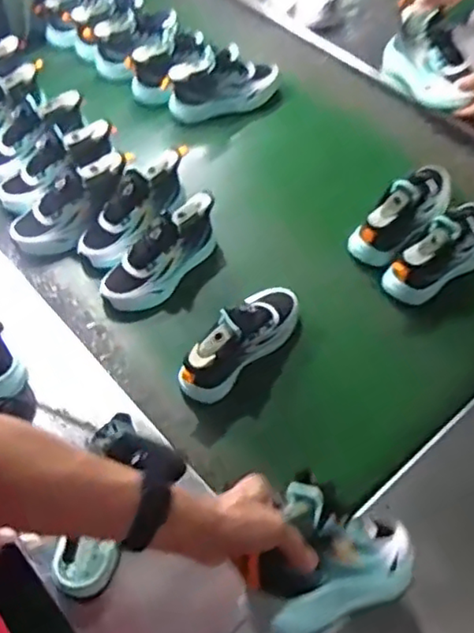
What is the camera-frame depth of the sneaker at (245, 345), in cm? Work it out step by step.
Edges: (180, 390), (292, 290)
True span across the line of sight ≈ 21.5 cm
Span in pixels = √((292 - 180)² + (390 - 290)²) = 150 px
Focal length ≈ 630 px
Depth = focal length × true span / span in pixels = 630 × 21.5 / 150 = 90.3 cm
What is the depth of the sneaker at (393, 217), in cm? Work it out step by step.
Edges: (444, 169), (356, 261)
True span across the line of sight ≈ 20.1 cm
Span in pixels = √((444 - 356)² + (261 - 169)²) = 127 px
Depth = focal length × true span / span in pixels = 630 × 20.1 / 127 = 99.7 cm
